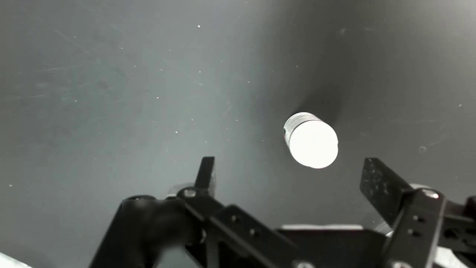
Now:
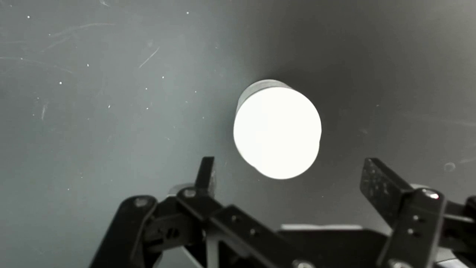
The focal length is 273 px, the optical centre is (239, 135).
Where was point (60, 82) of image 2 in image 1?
[175, 130]
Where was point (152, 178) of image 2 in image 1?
[232, 182]
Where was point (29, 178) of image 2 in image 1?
[156, 191]
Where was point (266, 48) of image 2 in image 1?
[295, 94]
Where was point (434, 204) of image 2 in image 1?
on the gripper
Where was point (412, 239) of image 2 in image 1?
on the gripper
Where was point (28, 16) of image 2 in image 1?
[157, 95]
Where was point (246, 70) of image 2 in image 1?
[285, 109]
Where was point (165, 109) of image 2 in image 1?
[238, 138]
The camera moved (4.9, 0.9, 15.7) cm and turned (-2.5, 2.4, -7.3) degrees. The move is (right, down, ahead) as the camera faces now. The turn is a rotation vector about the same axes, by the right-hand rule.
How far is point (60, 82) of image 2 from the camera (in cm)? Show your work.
In image 1: (175, 130)
Lens distortion: small
With the camera's turn undone = (175, 130) rotated by (2.5, -2.4, 7.3) degrees = (165, 109)
Shift in x = 165 − 60 = 105 px
Pixels from centre = 165 − 239 = -74 px
Depth = (focal length × move right − pixels from centre × move ahead) / shift = (273 × 4.9 − (-74) × 15.7) / 105 = (1337.7 − (-1161.8)) / 105 = 2499.5 / 105 = 23.8 cm
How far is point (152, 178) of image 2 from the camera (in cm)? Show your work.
In image 1: (232, 182)
Lens distortion: small
With the camera's turn undone = (232, 182) rotated by (2.5, -2.4, 7.3) degrees = (216, 168)
Shift in x = 216 − 152 = 64 px
Pixels from centre = 216 − 239 = -23 px
Depth = (focal length × move right − pixels from centre × move ahead) / shift = (273 × 4.9 − (-23) × 15.7) / 64 = (1337.7 − (-361.1)) / 64 = 1698.8 / 64 = 26.5 cm
